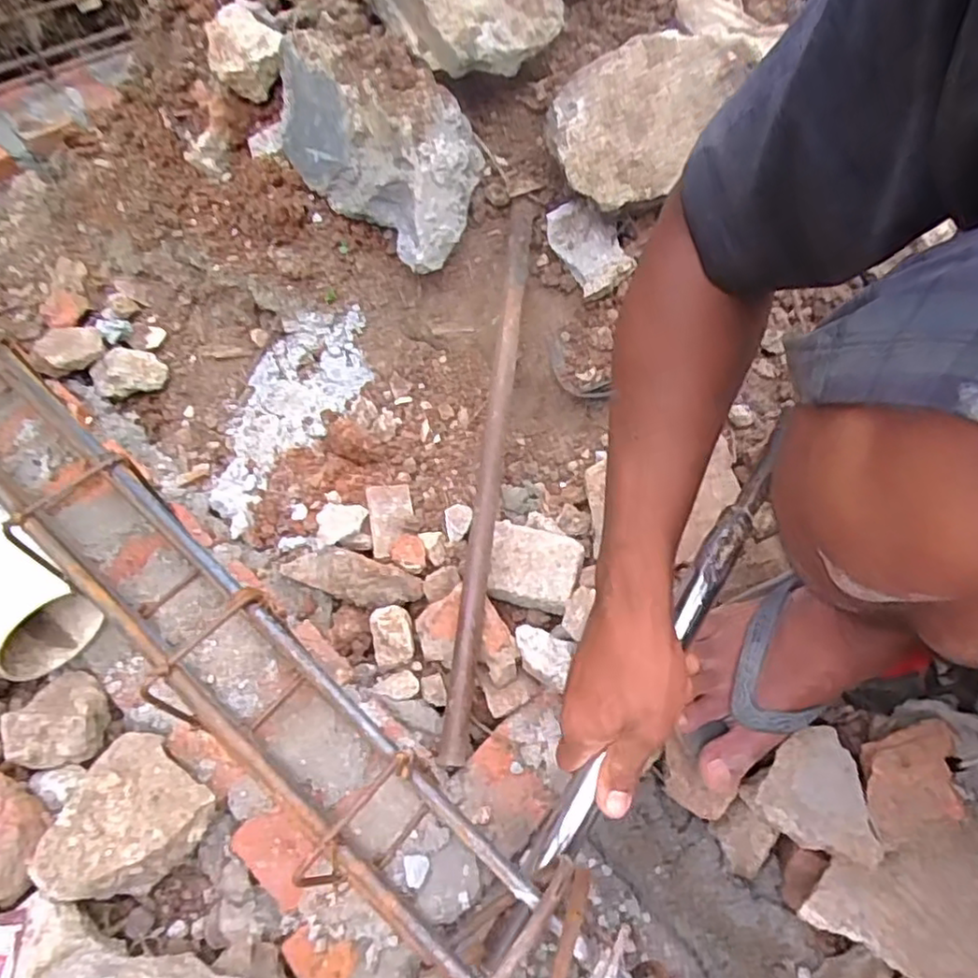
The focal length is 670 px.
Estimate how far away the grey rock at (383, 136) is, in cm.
69.7
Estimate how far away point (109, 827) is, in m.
0.485
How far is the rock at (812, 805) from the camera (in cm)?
50.0
